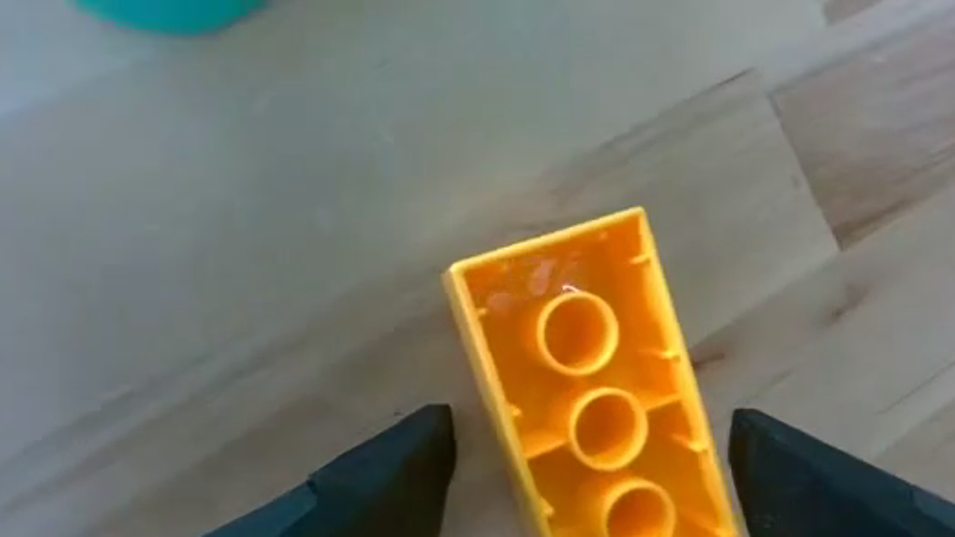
**From the tips of the fingers, how far is it to the yellow-orange oblong block at (600, 449) in cm? Answer in JSON.**
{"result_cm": 1.5}

